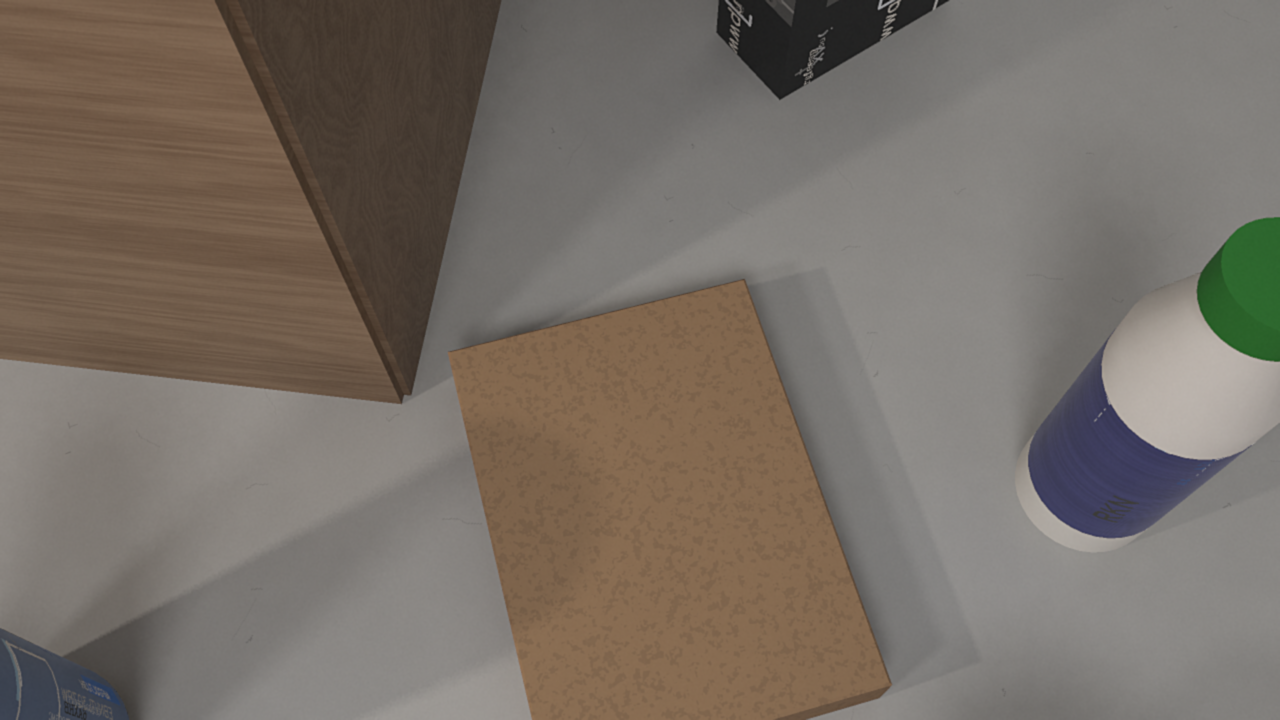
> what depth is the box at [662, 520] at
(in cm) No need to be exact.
Approx. 35 cm
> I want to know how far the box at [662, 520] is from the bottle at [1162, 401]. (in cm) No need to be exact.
Approx. 14 cm
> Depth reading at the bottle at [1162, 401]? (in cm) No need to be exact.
Approx. 29 cm
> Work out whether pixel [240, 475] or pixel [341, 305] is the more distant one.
Pixel [240, 475]
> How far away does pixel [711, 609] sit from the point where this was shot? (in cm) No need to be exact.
Approx. 34 cm
